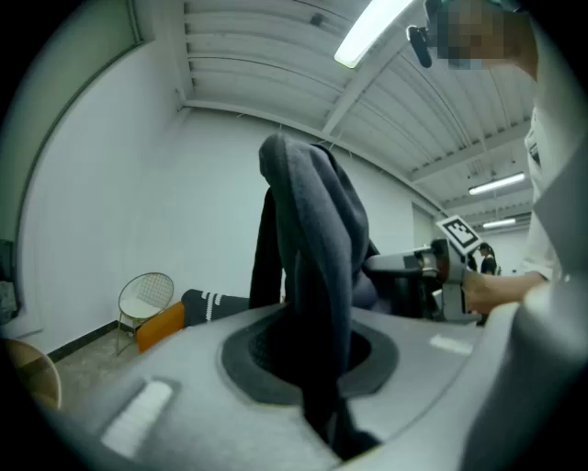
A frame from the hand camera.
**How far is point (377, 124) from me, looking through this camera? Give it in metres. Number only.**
1.42

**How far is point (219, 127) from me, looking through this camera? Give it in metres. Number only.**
1.39

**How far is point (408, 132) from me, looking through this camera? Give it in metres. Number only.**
1.35

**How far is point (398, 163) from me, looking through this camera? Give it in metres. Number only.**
1.99

